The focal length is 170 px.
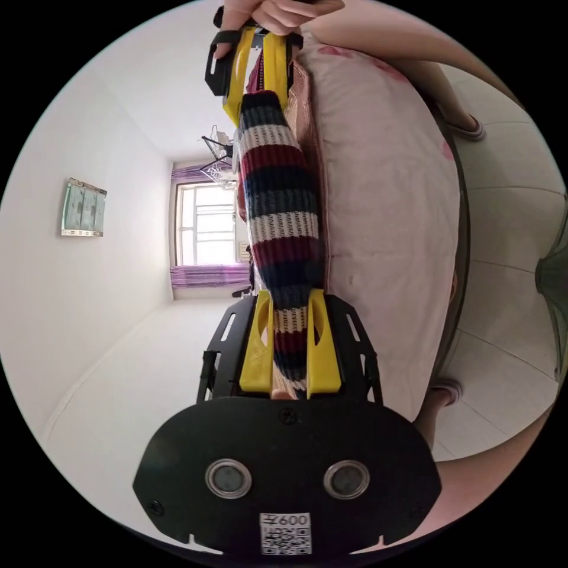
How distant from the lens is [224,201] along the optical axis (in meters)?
4.460

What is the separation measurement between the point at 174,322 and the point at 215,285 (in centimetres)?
180.8

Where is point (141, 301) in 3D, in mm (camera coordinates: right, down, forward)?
(-3209, 271, 2870)

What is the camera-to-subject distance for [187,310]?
3.926m

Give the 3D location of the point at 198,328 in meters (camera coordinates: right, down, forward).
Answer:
(-1.891, 0.842, 3.283)

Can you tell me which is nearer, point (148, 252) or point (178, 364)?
point (178, 364)

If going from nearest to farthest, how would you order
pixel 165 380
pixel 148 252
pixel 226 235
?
pixel 165 380
pixel 148 252
pixel 226 235

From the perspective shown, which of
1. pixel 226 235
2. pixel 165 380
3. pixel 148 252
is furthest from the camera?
pixel 226 235

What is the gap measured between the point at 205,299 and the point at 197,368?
3.072 metres

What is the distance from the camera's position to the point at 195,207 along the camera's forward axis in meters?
4.166

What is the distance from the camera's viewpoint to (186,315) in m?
3.705

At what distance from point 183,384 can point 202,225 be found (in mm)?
4324

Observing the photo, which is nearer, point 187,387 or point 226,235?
point 187,387

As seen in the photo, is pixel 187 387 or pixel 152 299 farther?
pixel 152 299

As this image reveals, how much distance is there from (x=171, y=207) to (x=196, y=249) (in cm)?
147.6

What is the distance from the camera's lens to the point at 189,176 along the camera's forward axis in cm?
361.0

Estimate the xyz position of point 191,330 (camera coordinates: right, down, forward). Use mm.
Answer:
(-1984, 871, 3152)

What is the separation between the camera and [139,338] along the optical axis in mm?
2370

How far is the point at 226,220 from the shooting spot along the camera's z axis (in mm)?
4695

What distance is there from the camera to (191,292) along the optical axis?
460.1 cm

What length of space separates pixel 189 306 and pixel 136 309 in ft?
5.212

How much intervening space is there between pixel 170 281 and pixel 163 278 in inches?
15.43

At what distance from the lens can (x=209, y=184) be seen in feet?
13.050
